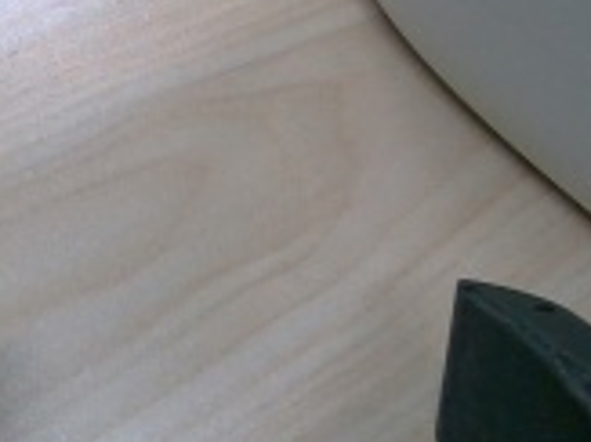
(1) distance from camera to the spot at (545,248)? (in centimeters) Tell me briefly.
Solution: The depth of the spot at (545,248) is 14.8 centimeters.
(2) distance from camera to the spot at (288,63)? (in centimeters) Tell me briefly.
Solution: The depth of the spot at (288,63) is 16.1 centimeters.
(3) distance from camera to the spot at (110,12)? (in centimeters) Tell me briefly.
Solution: The depth of the spot at (110,12) is 16.0 centimeters.
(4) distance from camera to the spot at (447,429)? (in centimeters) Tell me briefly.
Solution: The depth of the spot at (447,429) is 11.4 centimeters.
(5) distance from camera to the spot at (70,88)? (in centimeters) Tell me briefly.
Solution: The depth of the spot at (70,88) is 14.7 centimeters.
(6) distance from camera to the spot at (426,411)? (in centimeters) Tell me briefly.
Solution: The depth of the spot at (426,411) is 12.6 centimeters.
